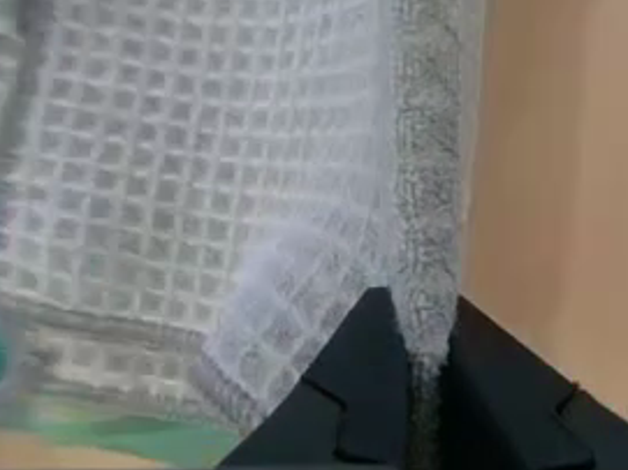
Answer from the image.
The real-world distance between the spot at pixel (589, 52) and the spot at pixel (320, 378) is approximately 225 millimetres.
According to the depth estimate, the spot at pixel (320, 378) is 76 millimetres from the camera.
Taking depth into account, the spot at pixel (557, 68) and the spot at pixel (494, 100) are 25 millimetres apart.
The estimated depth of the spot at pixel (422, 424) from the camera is 83 millimetres.
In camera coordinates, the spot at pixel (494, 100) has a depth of 268 millimetres.
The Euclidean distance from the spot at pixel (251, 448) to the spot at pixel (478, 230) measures 218 millimetres.
